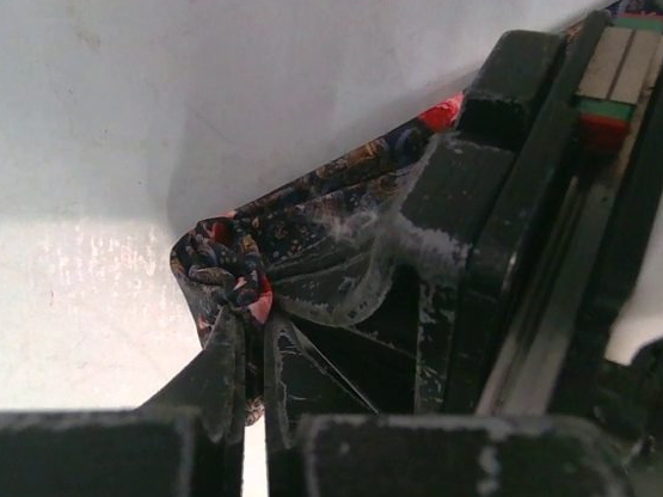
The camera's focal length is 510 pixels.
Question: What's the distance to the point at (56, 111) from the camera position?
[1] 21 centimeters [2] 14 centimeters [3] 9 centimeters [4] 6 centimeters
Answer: [2]

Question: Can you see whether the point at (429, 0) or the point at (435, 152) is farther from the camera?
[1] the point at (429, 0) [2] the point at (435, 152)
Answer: [1]

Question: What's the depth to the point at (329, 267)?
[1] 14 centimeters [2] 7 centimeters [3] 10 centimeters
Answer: [1]

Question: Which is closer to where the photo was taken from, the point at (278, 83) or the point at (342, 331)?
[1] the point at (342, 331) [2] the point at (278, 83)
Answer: [1]

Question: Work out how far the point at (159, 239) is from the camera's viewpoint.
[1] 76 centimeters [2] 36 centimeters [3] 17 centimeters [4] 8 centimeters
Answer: [3]

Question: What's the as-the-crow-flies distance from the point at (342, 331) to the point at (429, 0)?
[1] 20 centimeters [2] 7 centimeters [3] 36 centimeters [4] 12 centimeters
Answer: [4]

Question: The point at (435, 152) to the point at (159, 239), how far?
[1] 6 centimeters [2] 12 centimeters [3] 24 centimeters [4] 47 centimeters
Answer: [2]

